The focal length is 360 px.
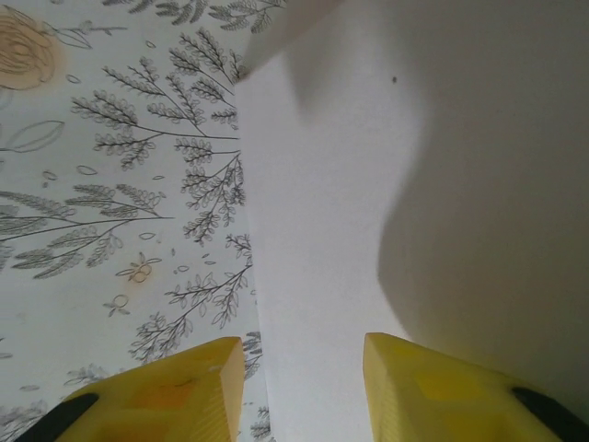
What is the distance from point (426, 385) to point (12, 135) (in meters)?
0.160

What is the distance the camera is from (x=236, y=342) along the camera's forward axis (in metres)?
0.088

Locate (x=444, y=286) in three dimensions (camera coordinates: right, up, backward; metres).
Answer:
(0.034, -0.015, -0.083)

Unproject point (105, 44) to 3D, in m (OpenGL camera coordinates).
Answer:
(-0.082, 0.075, -0.151)

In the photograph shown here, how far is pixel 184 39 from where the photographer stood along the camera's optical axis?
0.172 meters

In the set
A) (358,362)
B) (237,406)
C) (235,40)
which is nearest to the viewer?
(237,406)

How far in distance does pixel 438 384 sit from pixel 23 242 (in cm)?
15.0

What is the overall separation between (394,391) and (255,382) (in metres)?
0.155

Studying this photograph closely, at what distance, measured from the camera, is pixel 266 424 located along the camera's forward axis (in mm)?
208

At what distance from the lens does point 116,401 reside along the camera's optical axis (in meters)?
0.063

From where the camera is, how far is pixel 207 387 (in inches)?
2.60

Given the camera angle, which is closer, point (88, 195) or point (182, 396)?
point (182, 396)

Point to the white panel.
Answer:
(386, 184)

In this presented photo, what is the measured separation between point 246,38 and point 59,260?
142 mm

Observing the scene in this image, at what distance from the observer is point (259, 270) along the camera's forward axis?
0.625ft

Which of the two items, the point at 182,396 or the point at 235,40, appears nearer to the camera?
the point at 182,396

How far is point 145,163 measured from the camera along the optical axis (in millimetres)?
163

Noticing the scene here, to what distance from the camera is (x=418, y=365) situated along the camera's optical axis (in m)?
0.072
